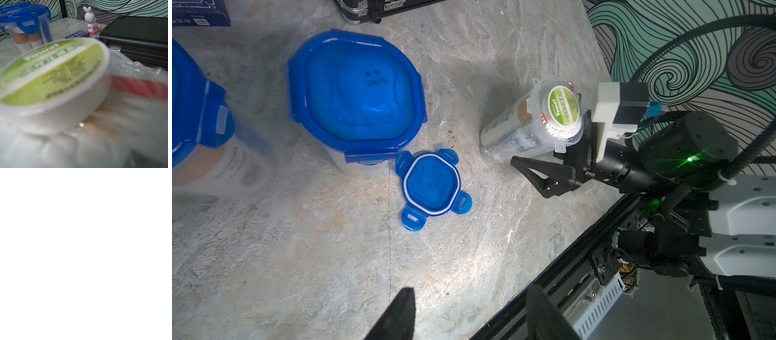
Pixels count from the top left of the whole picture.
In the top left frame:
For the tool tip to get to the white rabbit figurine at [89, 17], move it 22 mm to the right, 142 mm up and 409 mm forward.
